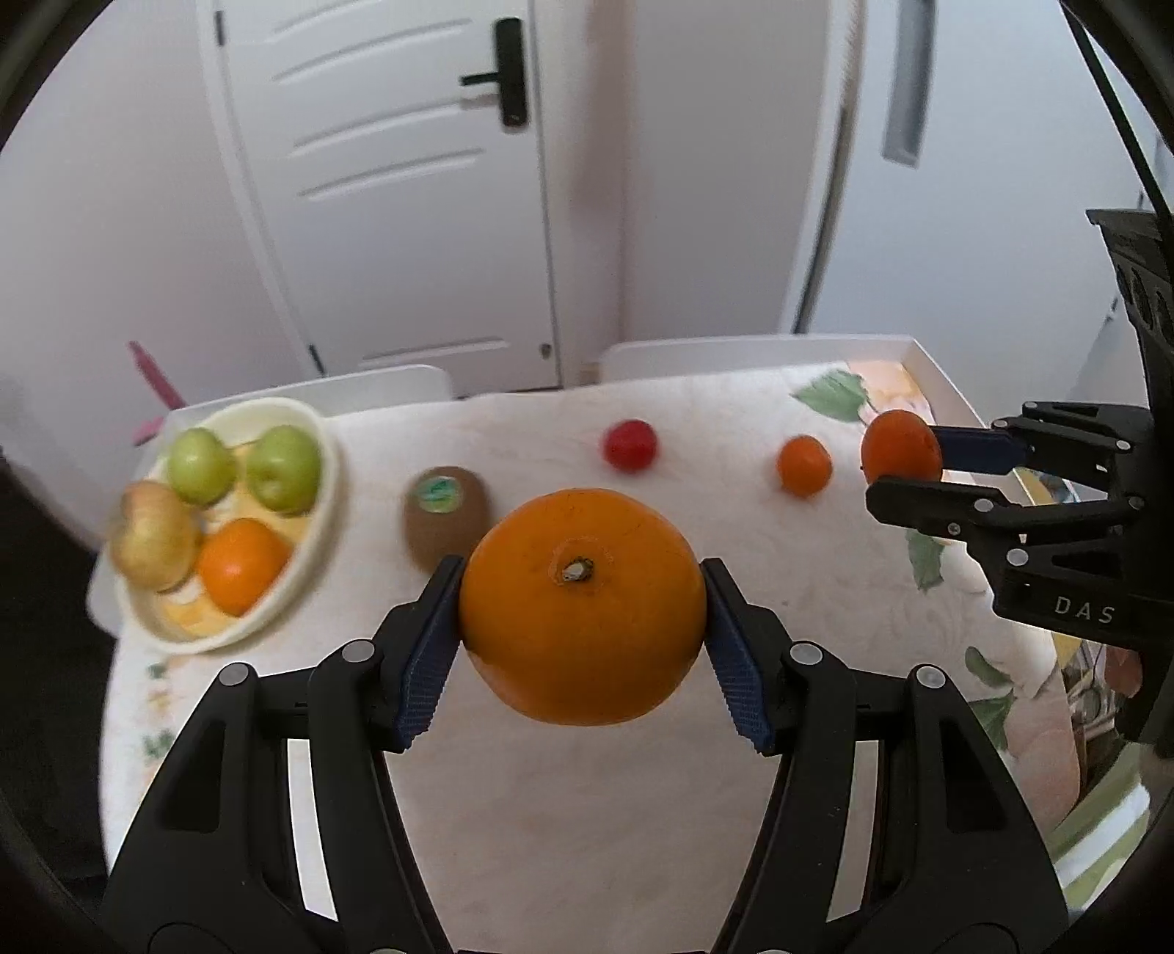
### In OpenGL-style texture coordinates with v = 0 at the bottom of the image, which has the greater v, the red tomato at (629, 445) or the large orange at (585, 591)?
The red tomato

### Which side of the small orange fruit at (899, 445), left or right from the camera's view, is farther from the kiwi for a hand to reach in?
Right

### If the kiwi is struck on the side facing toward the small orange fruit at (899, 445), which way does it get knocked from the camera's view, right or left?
Left

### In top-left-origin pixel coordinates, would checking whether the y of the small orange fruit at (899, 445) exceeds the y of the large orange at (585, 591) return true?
No

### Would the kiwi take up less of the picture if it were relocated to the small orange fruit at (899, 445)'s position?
No

